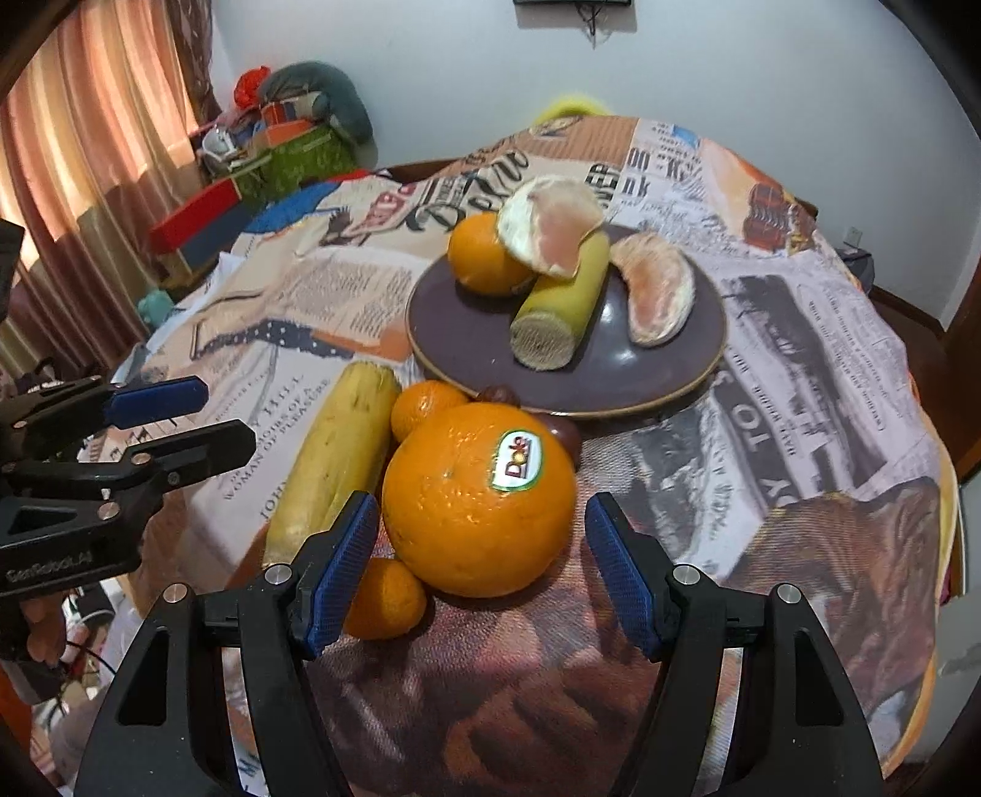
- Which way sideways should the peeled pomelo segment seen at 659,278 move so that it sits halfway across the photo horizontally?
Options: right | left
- left
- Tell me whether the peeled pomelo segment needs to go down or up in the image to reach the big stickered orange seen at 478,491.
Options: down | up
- down
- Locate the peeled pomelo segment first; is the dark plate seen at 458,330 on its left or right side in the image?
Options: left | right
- left
